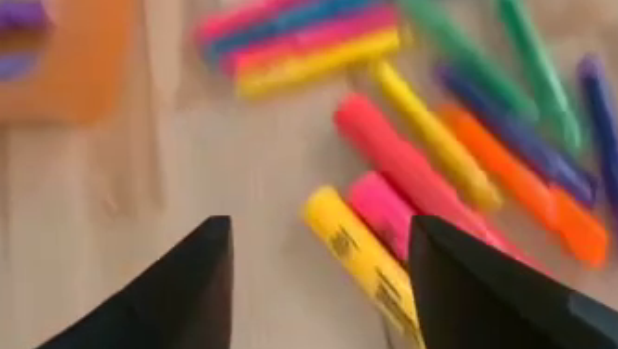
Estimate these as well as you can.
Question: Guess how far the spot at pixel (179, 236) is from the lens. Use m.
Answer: I'd say 0.283m.

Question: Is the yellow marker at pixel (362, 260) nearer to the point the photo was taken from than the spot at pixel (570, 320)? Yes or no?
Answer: No.

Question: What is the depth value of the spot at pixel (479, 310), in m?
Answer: Around 0.084m.

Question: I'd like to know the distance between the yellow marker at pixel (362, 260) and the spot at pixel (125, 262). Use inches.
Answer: approx 4.6in

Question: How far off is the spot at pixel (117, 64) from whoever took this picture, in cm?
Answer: Around 31.2cm.

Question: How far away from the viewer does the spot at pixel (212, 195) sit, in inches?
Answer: Roughly 11.2in.

